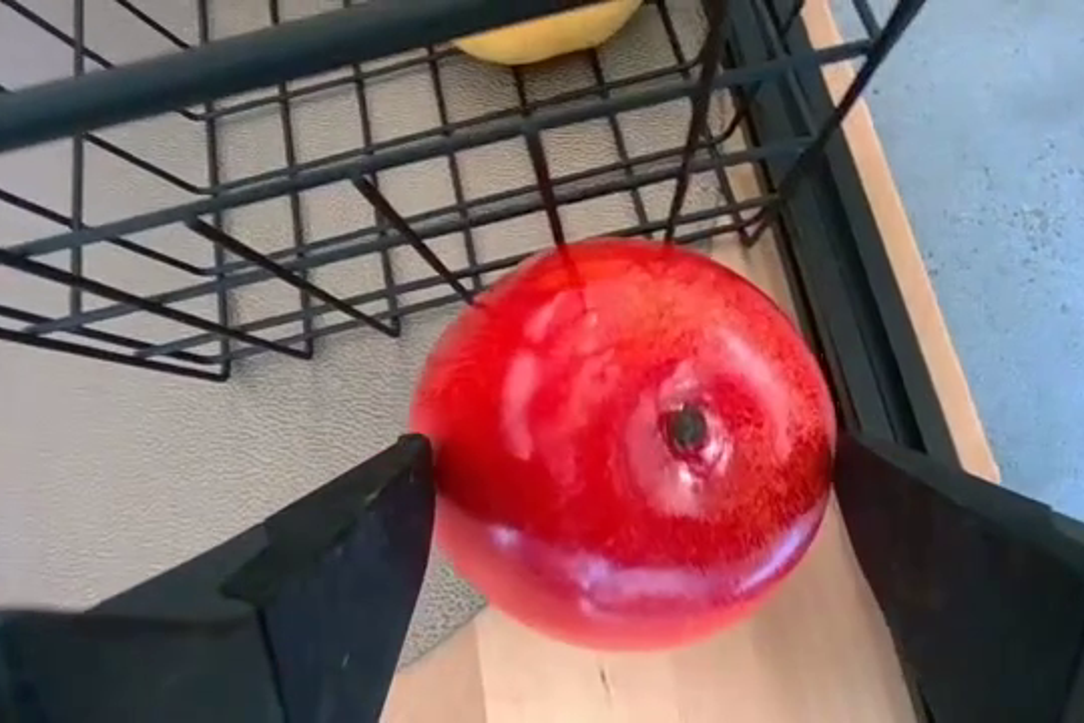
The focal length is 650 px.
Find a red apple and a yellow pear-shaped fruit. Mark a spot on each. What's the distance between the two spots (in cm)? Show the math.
Red apple: at (625, 402), depth ≈ 9.7 cm
Yellow pear-shaped fruit: at (571, 31), depth ≈ 18.6 cm
Gap in the image plane ≈ 10.2 cm
Depth gap = 18.6 − 9.7 = 8.9 cm
Distance = √(gap in the image plane² + depth gap²) = √(10.2² + 8.9²) = 13.5 cm
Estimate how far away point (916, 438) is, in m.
0.153
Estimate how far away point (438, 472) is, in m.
0.107
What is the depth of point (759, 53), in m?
0.191
